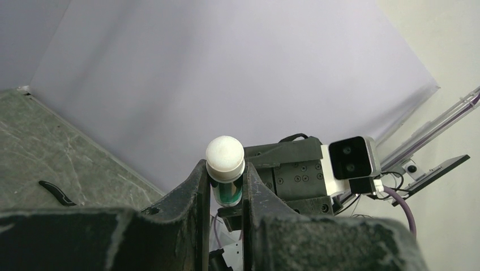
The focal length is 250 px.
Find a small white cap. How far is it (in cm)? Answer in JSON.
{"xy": [225, 162], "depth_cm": 10.8}
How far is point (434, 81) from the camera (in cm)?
78.9
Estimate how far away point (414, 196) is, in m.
1.033
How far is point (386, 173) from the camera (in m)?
0.761
